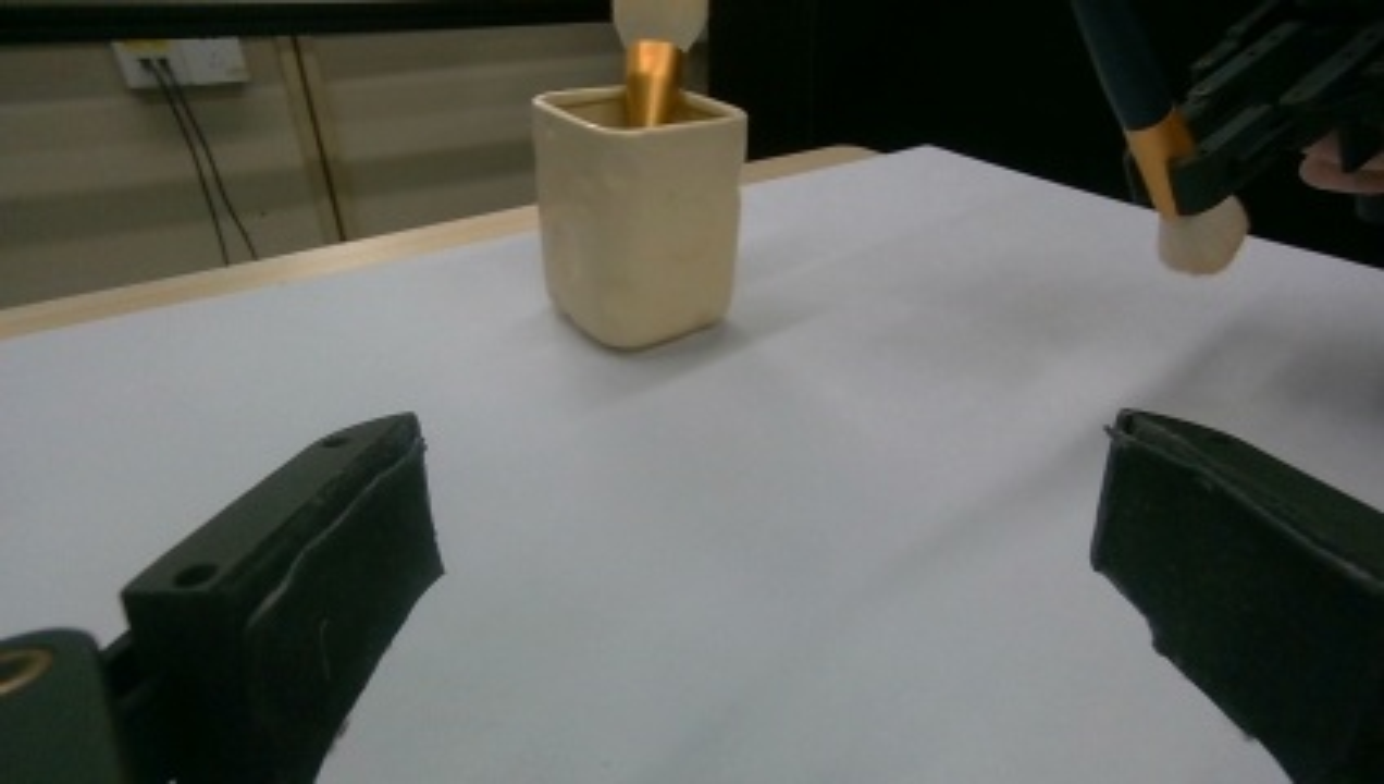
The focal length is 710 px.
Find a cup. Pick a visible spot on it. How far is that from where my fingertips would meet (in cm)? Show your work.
Where the fingertips would meet: pixel (753, 438), depth ≈ 11.4 cm
Cup: pixel (641, 210), depth ≈ 30.7 cm
Forward = object depth − fingertip depth = 30.7 − 11.4 = 19.3 cm
Right of the fingertips ≈ -3.2 cm
Down from the fingertips ≈ -8.6 cm
Straight-line distance = √(forward² + right² + down²) = √(19.3² + (-3.2)² + (-8.6)²) = 21.4 cm
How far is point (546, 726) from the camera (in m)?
0.190
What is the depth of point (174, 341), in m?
0.344
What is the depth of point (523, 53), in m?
1.525
